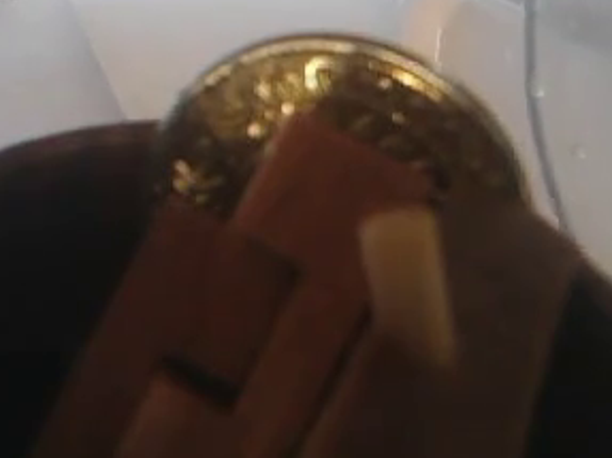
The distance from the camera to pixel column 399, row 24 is 16.0in.
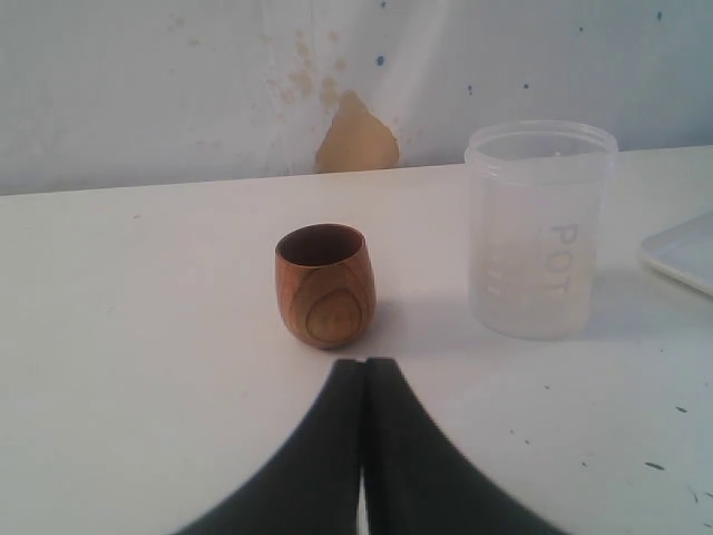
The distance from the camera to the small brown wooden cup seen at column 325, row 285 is 14.7in.
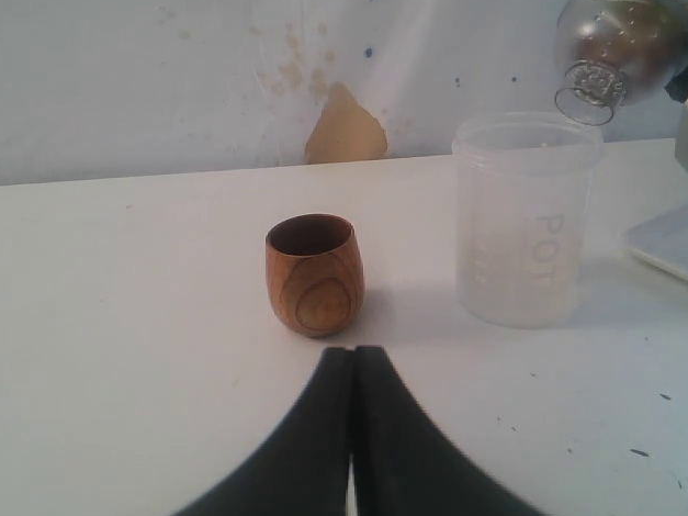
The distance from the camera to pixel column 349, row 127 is 27.9in.
